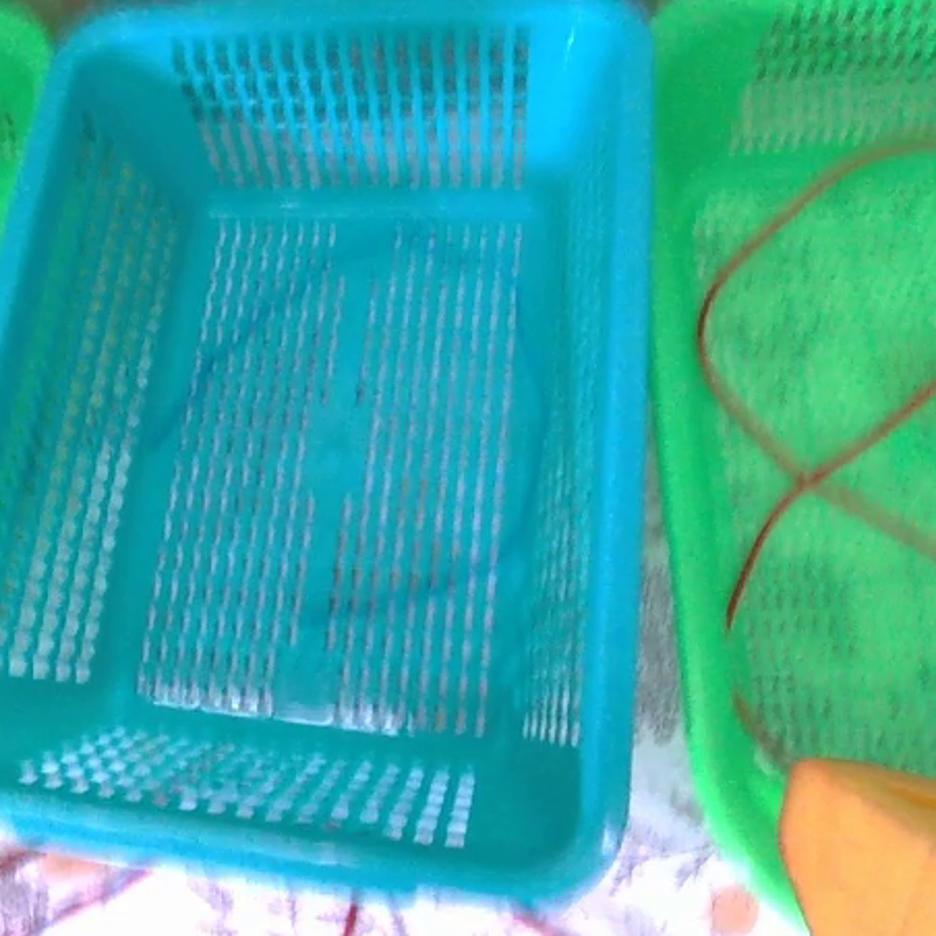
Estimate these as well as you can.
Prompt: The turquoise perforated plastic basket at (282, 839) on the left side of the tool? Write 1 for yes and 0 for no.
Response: 1

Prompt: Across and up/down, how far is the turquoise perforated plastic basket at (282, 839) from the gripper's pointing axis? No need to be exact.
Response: Left 3 cm / down 14 cm.

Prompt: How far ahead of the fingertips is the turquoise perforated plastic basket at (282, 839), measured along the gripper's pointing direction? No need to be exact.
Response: Roughly 12 cm.

